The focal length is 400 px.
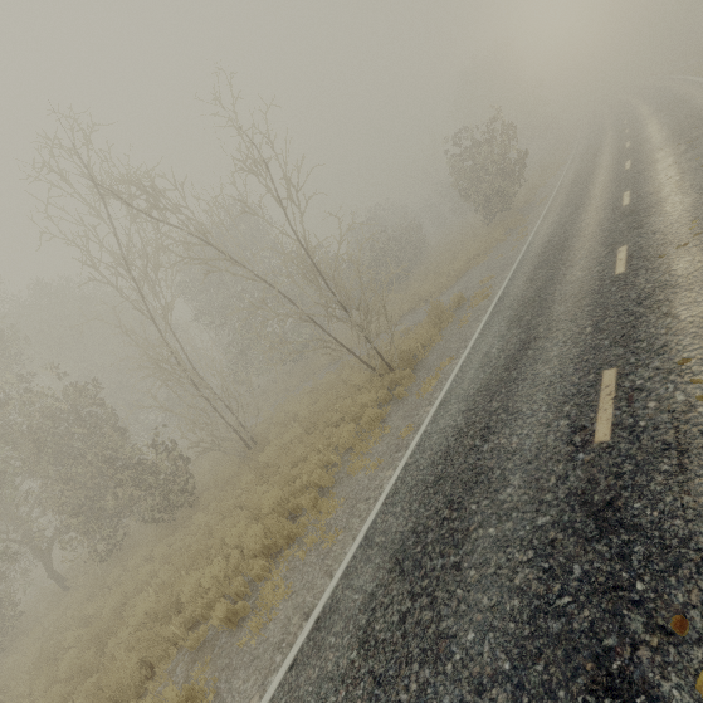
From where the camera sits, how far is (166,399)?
1094 inches

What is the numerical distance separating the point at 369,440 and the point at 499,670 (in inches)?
256

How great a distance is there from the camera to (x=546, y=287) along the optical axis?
405 inches

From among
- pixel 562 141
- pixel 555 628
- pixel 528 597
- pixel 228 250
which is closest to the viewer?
pixel 555 628

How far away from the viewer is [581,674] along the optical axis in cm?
308

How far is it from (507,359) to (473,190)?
1822cm

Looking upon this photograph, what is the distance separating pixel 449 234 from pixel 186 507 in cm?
3238

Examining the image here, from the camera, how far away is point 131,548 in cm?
1451

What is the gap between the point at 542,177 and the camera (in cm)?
3050

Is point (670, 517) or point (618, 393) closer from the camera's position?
point (670, 517)

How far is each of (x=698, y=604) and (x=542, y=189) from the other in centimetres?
2857

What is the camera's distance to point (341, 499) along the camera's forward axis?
8.23 meters

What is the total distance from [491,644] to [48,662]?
13.6 meters

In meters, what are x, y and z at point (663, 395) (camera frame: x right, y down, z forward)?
(3.67, 0.51, 4.82)

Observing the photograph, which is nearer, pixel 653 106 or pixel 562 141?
pixel 653 106

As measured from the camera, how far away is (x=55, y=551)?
27177 millimetres

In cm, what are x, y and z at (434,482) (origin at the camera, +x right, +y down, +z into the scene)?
(130, 204, 640)

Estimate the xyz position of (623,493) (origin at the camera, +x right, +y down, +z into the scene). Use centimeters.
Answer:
(270, 141, 409)

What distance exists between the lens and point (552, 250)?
1264 cm

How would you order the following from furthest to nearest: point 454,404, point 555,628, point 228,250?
point 228,250 > point 454,404 > point 555,628

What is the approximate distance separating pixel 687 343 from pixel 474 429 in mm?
3119

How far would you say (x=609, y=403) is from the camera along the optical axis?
5.28 m

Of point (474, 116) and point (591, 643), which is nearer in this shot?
point (591, 643)
